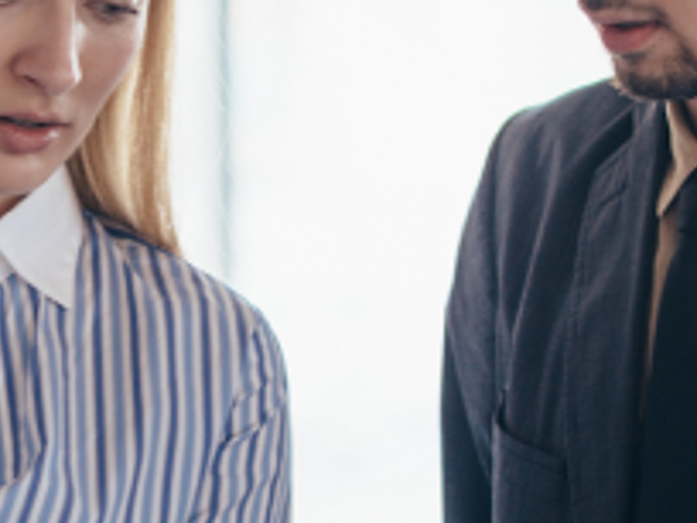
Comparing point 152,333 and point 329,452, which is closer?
point 152,333

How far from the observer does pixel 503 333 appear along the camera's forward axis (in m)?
1.69

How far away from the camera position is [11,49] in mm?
1419

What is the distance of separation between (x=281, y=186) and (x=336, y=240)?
13 centimetres

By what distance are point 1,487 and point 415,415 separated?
2.75 m

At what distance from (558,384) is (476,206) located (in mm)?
228

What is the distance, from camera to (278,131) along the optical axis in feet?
13.5

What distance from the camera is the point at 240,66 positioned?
4.09 metres

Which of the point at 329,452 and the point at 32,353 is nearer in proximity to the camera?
the point at 32,353

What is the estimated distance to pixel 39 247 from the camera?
1502 mm

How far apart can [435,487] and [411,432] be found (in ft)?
0.34

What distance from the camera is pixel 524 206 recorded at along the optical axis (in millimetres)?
1698

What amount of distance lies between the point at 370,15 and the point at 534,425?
2.54m

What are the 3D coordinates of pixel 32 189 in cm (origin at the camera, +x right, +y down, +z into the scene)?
(-18, -4, 150)

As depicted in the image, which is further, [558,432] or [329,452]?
[329,452]

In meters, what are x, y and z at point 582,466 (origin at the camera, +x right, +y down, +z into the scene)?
(0.15, 0.13, 1.54)

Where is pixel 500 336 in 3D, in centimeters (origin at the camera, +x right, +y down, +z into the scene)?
(11, 5, 170)

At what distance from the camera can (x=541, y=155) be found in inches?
67.1

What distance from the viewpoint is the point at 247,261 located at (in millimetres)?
4118

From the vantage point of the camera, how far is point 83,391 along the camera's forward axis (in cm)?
148

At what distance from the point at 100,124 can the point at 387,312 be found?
2563mm
